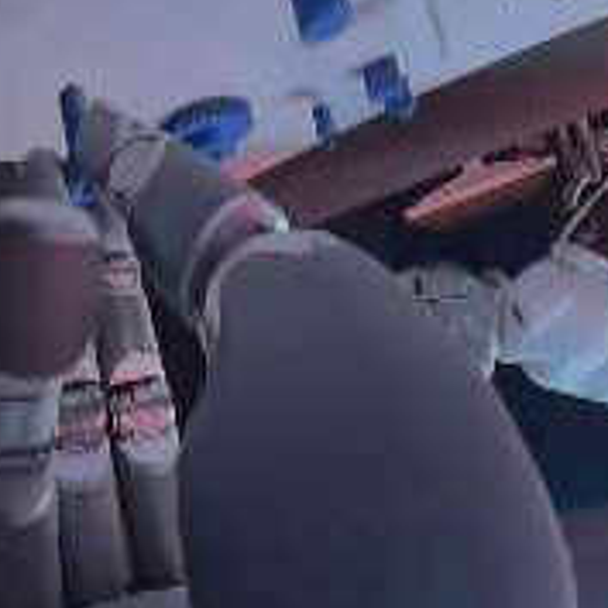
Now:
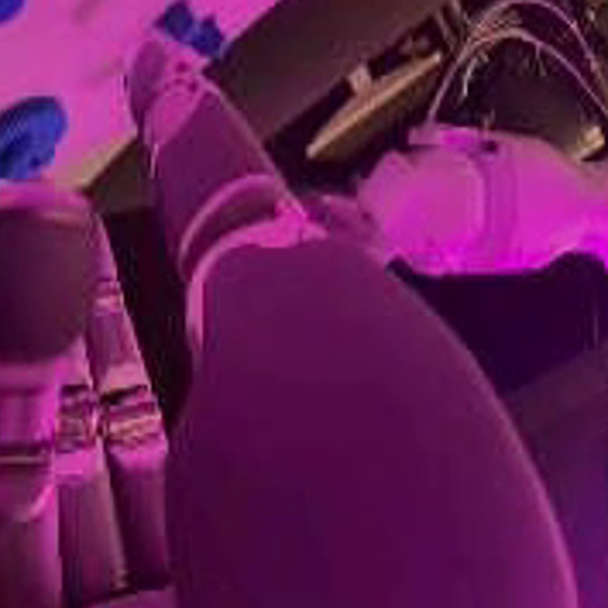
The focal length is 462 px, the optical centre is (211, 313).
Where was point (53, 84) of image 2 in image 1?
[250, 91]
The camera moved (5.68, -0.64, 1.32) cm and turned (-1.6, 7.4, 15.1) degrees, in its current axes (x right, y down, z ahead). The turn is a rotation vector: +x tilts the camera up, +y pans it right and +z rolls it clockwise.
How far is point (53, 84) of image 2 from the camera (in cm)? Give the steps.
Match in image 1: (250, 91)
Lens distortion: too large to triangulate
Estimated depth ≈ 24.6 cm
